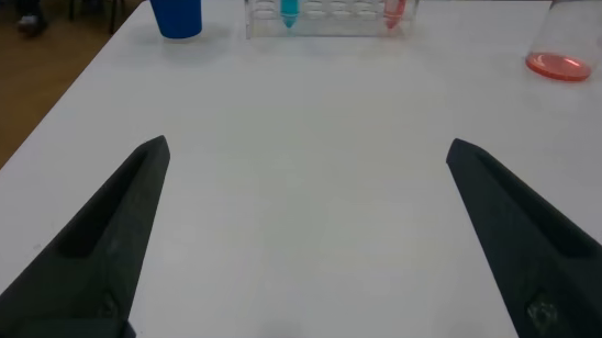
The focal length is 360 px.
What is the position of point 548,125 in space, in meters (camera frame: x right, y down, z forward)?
(0.256, -0.045, 0.379)

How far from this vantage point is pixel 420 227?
0.896ft

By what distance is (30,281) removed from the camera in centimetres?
7.3

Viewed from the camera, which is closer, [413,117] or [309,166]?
[309,166]

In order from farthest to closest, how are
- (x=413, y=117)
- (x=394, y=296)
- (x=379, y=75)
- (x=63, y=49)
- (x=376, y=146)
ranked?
(x=63, y=49), (x=379, y=75), (x=413, y=117), (x=376, y=146), (x=394, y=296)

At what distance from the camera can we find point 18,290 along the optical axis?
7.2cm

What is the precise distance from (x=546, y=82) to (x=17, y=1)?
2756 millimetres

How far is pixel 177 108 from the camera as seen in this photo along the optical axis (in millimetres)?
372

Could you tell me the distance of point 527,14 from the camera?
0.60 m

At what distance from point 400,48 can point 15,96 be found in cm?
187.7

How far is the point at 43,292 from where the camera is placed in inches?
2.83

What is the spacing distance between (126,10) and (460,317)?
281.1 centimetres

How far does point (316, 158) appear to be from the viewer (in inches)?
12.76

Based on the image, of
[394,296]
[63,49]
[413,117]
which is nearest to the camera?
[394,296]

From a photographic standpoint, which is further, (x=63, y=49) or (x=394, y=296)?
(x=63, y=49)

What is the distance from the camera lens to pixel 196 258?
24.4cm

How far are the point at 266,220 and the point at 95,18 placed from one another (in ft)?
8.71

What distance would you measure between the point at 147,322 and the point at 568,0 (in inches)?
19.91

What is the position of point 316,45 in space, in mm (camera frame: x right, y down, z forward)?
(22, -171, 491)

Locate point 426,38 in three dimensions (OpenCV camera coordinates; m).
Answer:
(0.181, -0.188, 0.519)

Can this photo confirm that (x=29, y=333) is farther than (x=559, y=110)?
No

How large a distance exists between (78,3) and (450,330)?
3.09m

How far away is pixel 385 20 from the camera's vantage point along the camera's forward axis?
1.676ft
